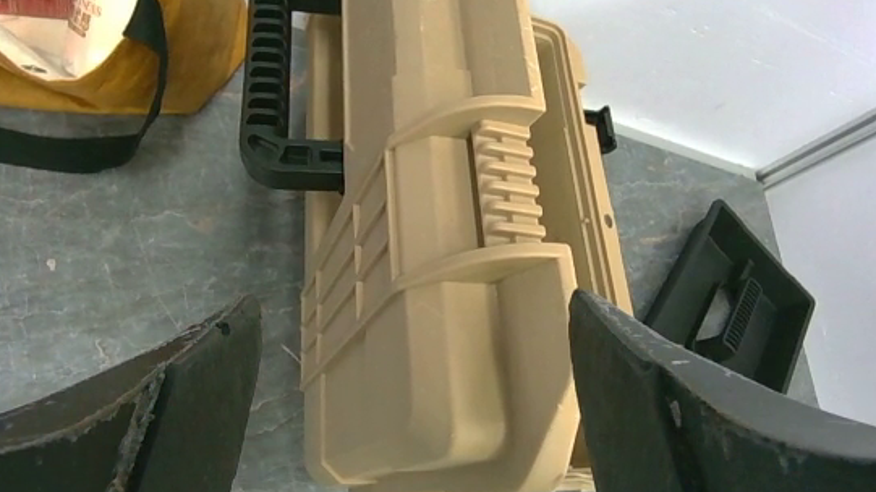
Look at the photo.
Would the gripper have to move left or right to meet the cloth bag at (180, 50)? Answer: left
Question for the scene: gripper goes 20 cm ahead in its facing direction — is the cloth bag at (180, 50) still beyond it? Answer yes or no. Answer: yes
